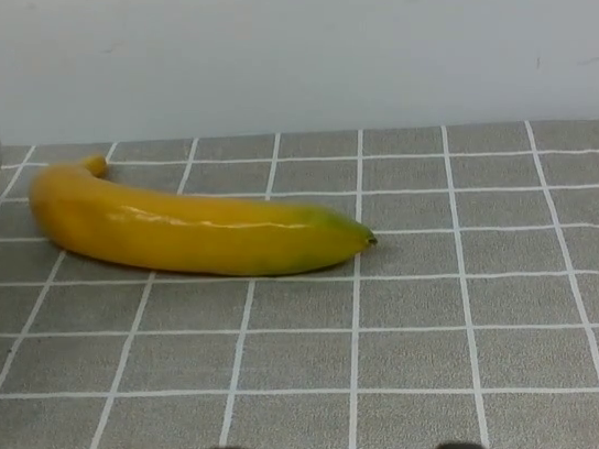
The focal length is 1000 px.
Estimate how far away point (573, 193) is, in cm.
51.3
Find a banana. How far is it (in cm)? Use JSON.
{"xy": [206, 234], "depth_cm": 45.1}
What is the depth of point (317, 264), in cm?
46.2
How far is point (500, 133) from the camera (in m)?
0.579
